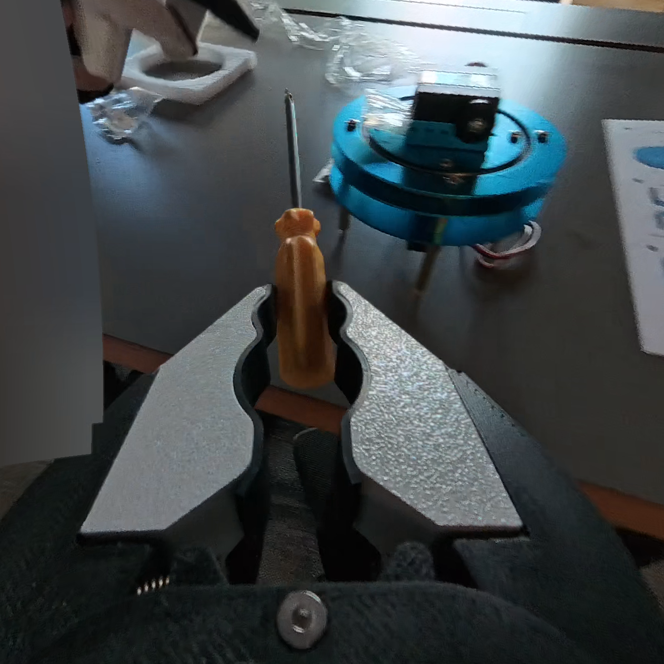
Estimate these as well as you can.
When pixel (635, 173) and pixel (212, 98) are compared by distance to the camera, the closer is pixel (635, 173).
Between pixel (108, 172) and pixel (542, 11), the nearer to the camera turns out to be pixel (108, 172).
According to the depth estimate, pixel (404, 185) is 197 mm from the camera.
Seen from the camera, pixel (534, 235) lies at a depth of 284 mm.
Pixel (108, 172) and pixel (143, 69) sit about 204 mm from each other.
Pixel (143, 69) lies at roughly 448 mm from the camera.
